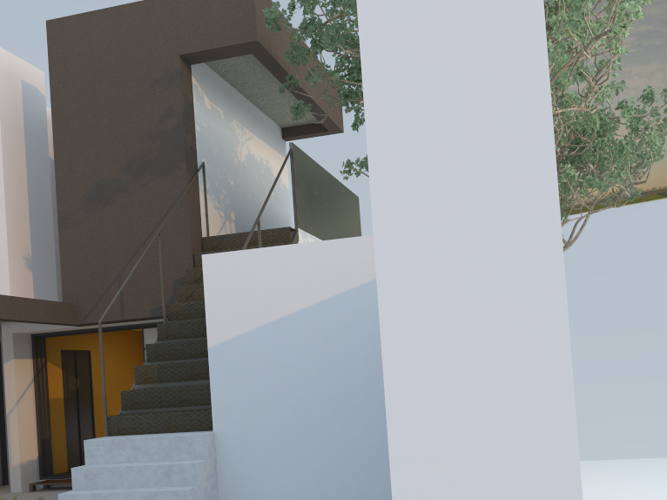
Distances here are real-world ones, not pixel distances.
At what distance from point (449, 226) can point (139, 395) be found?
5.70 m

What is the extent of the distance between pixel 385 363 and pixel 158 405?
215 inches

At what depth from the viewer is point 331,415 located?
20.2 ft

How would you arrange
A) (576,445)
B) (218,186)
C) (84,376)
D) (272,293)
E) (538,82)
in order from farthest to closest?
(84,376), (218,186), (272,293), (538,82), (576,445)

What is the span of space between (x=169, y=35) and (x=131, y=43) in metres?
0.51

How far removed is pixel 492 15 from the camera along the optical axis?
207 centimetres

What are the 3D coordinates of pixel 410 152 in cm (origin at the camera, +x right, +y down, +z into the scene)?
(20, -25, 208)

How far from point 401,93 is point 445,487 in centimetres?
104

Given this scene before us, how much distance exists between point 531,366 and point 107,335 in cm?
1095

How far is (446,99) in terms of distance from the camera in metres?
2.07

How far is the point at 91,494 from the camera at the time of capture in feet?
19.9

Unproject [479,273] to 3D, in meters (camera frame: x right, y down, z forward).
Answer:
(0.38, 0.06, 1.98)

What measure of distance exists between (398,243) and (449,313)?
0.23m

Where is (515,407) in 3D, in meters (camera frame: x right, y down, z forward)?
(0.46, 0.40, 1.90)

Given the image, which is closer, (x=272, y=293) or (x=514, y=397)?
(x=514, y=397)

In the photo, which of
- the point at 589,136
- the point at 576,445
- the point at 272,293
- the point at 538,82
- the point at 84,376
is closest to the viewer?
the point at 576,445

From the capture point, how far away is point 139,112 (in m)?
9.51

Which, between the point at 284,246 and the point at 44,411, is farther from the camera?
the point at 44,411

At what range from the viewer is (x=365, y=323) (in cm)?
618

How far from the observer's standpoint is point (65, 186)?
9668mm

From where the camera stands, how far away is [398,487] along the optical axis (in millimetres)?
1959

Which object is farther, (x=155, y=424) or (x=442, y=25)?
(x=155, y=424)

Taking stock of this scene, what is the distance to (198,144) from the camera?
967 centimetres
